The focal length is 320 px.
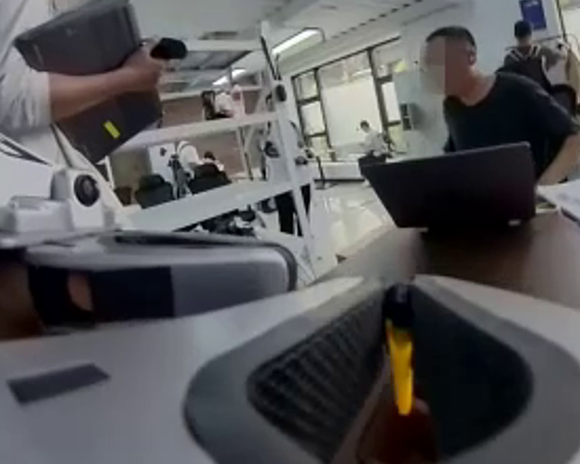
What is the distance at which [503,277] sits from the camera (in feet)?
1.39

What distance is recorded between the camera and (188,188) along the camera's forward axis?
3.86m

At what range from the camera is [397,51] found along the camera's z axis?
159.98 inches

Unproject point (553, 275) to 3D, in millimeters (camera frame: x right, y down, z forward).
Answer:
(363, 92, 374)

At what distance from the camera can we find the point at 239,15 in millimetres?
3166

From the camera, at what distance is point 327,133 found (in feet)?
18.85

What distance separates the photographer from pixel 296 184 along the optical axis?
184.5cm

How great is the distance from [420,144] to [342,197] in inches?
59.14

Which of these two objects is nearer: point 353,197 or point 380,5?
point 380,5

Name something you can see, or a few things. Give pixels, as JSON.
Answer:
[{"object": "utility knife", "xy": [401, 365]}]

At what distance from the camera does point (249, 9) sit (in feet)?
9.95

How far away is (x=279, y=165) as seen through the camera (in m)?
2.80

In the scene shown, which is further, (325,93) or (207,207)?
(325,93)

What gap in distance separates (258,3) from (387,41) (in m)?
2.28

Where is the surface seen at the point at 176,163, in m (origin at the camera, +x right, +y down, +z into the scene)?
(-1.472, -0.797, 4.176)

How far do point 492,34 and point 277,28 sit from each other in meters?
2.67

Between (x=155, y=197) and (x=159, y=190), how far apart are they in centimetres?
9.1
